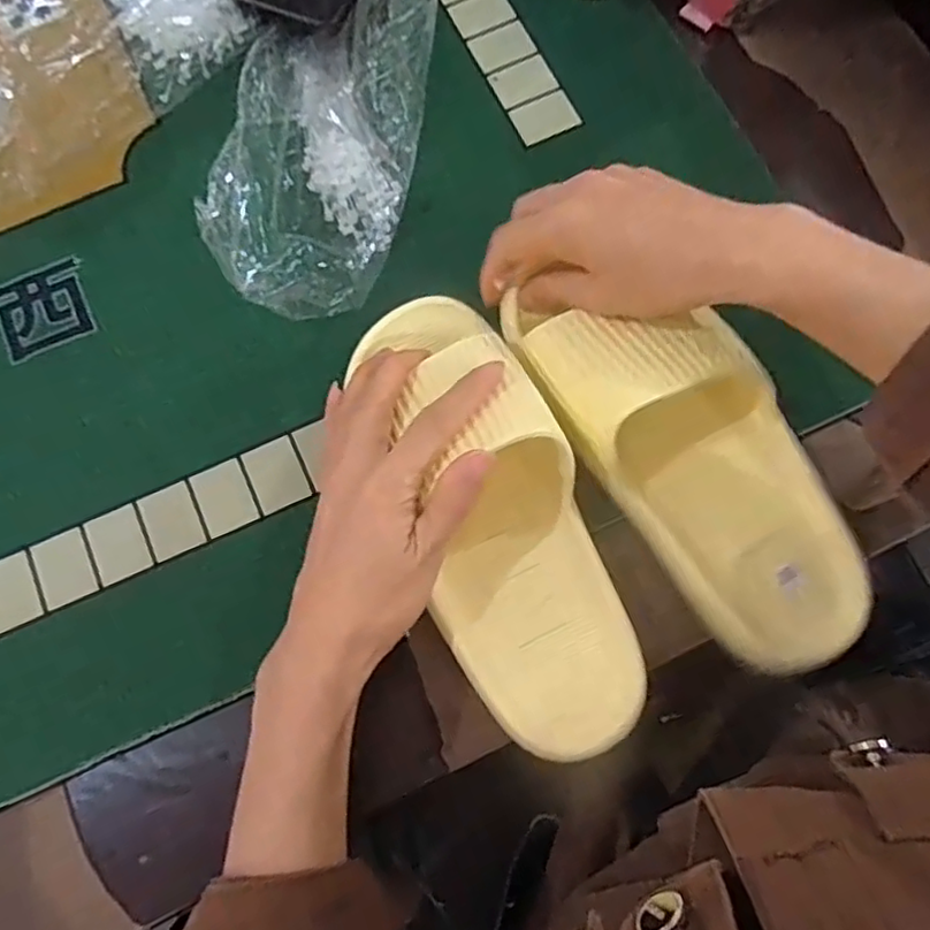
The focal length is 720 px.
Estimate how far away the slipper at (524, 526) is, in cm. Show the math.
Edge pixels: (420, 297), (585, 761)
Real size across the line of sight ≈ 24.3 cm
Size in the image = √((585 − 420)² + (761 − 297)²) = 492 px
Distance = focal length × real size ÷ size in the image = 720 × 24.3 ÷ 492 = 35.6 cm
